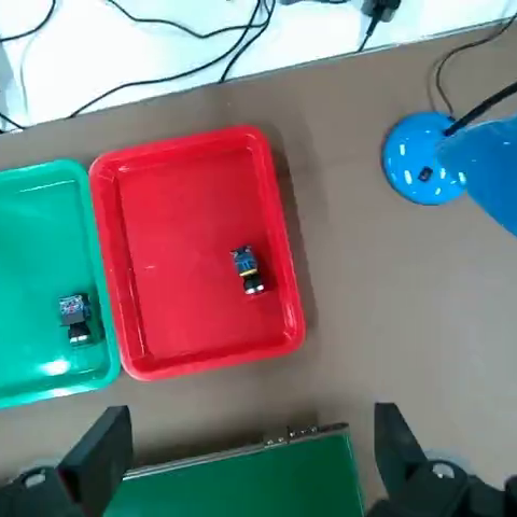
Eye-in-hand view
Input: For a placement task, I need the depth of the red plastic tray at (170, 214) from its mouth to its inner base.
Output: Around 3 cm
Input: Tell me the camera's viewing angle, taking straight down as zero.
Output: Around 4°
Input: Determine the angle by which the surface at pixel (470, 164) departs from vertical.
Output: Around 72°
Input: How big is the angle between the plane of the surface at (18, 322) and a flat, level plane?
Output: Around 0°
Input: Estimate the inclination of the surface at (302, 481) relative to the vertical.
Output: Around 89°
